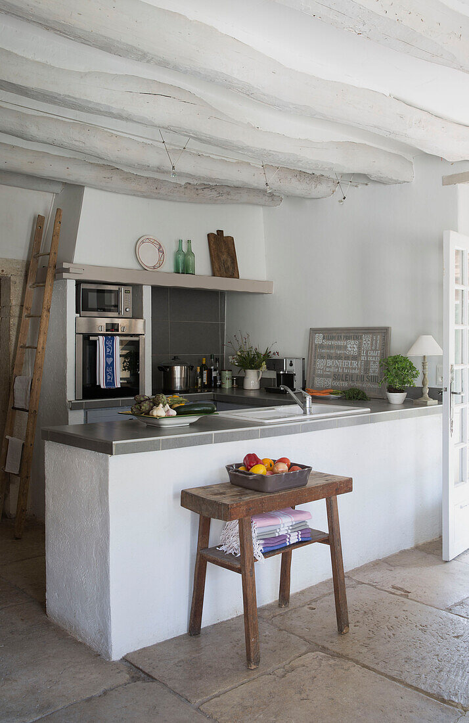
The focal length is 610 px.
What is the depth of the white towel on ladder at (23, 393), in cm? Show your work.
Edge pixels: (23, 375), (20, 410)
True span ≈ 27.2 cm
Apparent span = √((23 - 20)² + (410 - 375)²) = 35 px
Depth = focal length · true span / apparent span = 610 · 27.2 / 35 = 474.1 cm
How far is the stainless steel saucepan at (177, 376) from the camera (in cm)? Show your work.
Edge pixels: (157, 368), (193, 368)
True span ≈ 31.2 cm
Apparent span = 193 - 157 = 36 px
Depth = focal length · true span / apparent span = 610 · 31.2 / 36 = 528.7 cm
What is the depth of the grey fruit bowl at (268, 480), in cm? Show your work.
Edge pixels: (229, 477), (309, 478)
True span ≈ 35.8 cm
Apparent span = √((309 - 229)² + (478 - 477)²) = 80 px
Depth = focal length · true span / apparent span = 610 · 35.8 / 80 = 273.0 cm
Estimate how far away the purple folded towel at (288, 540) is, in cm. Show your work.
Edge pixels: (261, 547), (311, 532)
True span ≈ 23.4 cm
Apparent span = √((311 - 261)² + (547 - 532)²) = 52 px
Depth = focal length · true span / apparent span = 610 · 23.4 / 52 = 274.5 cm
